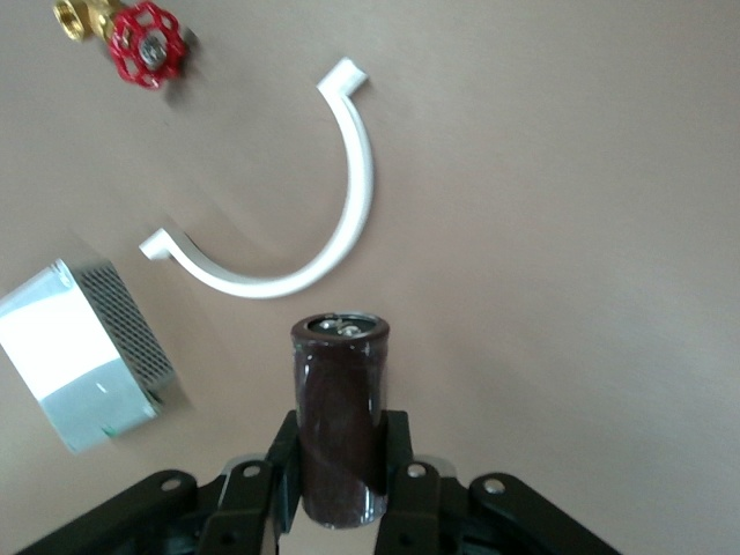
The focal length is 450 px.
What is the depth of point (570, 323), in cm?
28.9
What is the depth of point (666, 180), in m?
0.260
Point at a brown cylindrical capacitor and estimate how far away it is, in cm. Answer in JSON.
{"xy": [340, 355], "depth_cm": 12.8}
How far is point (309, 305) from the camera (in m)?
0.326
